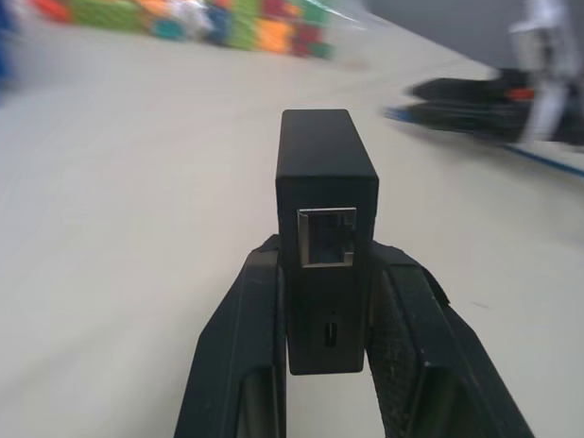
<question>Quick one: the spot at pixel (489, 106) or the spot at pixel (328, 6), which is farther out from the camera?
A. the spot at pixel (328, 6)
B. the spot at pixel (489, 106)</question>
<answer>A.</answer>
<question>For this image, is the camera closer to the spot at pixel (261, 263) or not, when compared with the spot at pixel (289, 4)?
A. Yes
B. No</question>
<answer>A.</answer>
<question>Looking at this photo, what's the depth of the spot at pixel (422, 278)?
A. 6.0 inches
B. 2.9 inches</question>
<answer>B.</answer>
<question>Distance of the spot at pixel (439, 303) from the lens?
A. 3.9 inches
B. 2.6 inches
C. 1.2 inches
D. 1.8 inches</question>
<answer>B.</answer>
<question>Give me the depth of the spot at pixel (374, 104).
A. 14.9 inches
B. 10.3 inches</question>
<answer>A.</answer>
